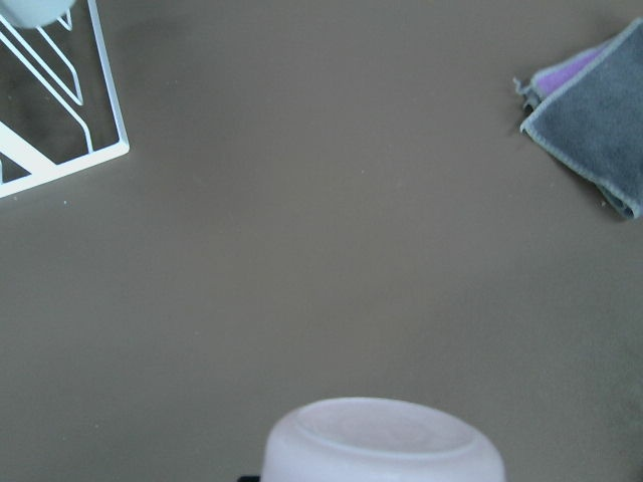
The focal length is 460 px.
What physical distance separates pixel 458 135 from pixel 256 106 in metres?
0.167

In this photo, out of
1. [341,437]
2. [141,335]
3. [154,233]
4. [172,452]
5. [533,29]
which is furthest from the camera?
[533,29]

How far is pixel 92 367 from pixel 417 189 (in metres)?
0.272

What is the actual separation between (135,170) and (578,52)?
37.5 centimetres

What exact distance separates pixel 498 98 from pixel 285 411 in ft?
0.946

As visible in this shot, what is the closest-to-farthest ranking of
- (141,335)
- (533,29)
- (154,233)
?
(141,335)
(154,233)
(533,29)

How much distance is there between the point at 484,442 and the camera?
29.5cm

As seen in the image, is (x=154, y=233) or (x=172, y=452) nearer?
(x=172, y=452)

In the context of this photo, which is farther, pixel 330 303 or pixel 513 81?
pixel 513 81

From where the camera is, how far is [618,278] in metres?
0.321

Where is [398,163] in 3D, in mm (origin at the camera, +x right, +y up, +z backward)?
(59, 60, -363)

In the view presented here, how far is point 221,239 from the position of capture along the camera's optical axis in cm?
35.6

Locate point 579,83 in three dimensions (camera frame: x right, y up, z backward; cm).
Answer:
(19.9, 12.1, -36.0)

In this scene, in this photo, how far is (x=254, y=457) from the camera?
30.6cm

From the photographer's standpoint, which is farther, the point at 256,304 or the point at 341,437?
the point at 256,304

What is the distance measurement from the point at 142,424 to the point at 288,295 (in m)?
0.133

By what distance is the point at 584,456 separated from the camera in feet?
0.948

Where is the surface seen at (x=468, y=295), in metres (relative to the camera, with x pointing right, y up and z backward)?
(0.102, -0.040, -0.326)

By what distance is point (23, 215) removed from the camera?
37.8cm

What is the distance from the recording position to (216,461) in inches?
12.10

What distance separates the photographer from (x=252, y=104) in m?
0.391

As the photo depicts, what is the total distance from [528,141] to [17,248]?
0.411 m

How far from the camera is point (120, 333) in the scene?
1.115ft
